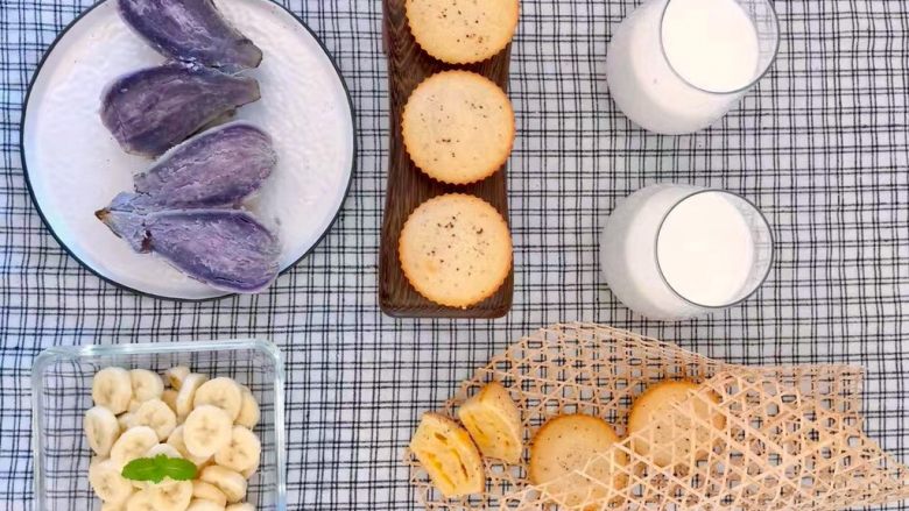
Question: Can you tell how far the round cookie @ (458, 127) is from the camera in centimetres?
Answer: 93.5

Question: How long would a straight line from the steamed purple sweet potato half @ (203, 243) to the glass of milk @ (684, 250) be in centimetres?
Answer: 29.6

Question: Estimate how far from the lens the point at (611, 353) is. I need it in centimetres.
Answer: 100.9

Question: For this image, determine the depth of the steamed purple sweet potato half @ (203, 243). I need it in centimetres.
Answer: 92.5

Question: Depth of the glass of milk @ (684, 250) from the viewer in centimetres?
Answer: 92.1

